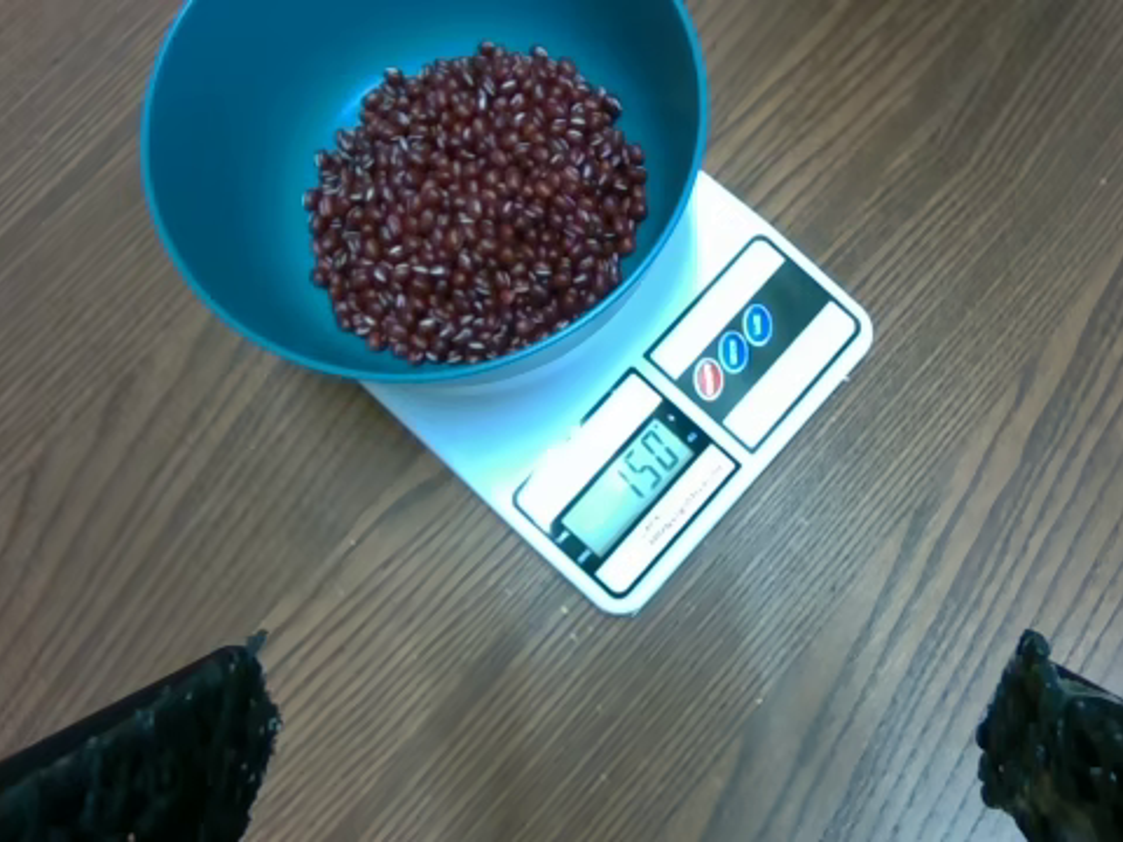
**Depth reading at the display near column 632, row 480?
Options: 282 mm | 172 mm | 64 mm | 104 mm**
282 mm

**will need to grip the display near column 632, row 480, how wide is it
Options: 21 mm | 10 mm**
21 mm

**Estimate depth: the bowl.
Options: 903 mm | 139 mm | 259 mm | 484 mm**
259 mm

